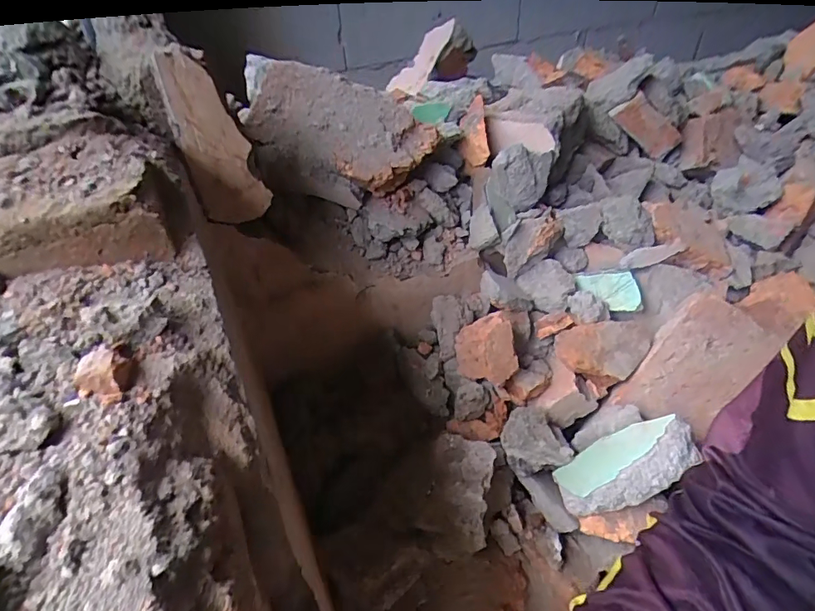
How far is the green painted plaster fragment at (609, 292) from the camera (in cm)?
52.1
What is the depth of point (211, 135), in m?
0.33
